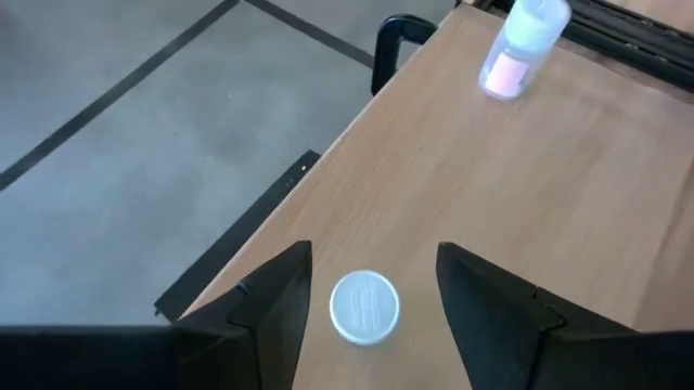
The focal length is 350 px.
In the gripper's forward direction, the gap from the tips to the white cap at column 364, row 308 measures 15 millimeters.
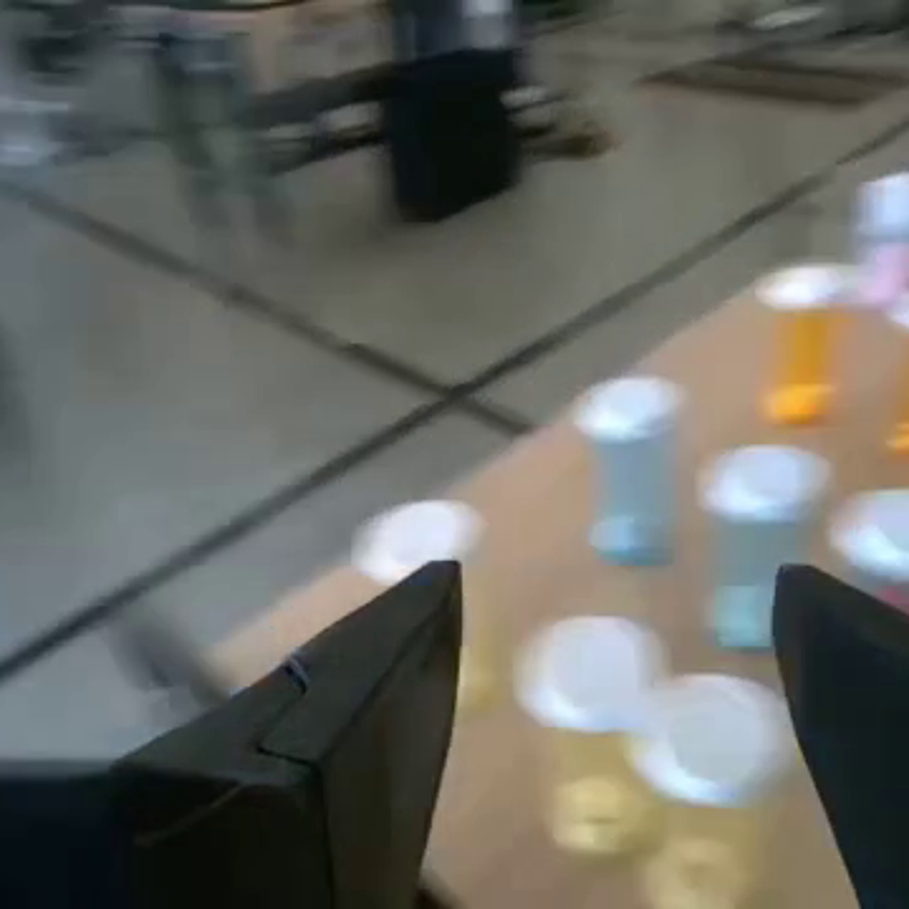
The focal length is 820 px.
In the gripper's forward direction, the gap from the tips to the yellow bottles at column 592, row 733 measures 51 millimeters.
